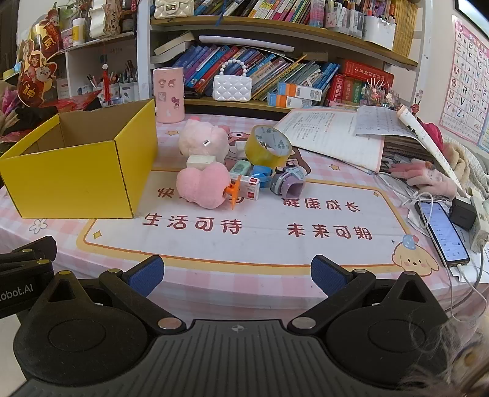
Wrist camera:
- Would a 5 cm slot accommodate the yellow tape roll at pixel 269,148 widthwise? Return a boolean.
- false
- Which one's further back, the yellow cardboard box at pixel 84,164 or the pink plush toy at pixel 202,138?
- the pink plush toy
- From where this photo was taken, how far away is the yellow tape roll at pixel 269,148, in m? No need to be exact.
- 0.39 m
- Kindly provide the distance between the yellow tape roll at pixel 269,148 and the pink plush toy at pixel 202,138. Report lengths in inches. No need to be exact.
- 5 in
